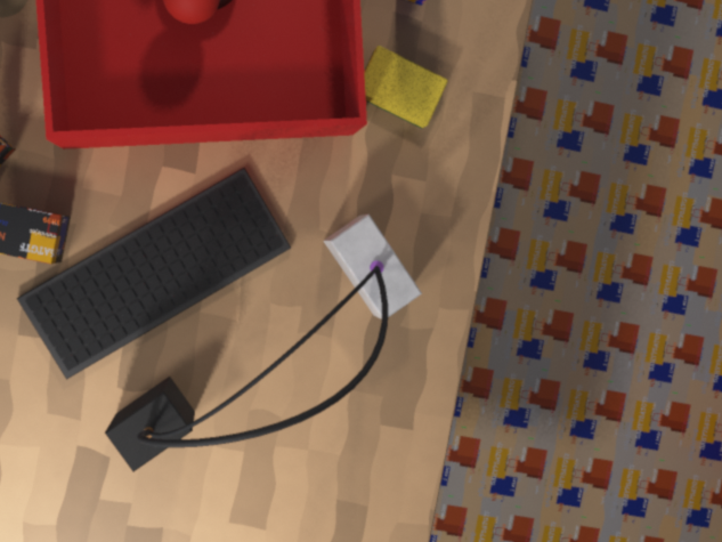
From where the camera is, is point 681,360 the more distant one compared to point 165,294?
yes

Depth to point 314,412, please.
around 89 centimetres

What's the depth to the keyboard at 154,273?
around 118 centimetres

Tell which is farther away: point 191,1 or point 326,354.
point 326,354

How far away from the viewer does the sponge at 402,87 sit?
around 121 centimetres

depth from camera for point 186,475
around 121 centimetres

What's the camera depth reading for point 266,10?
around 120 centimetres

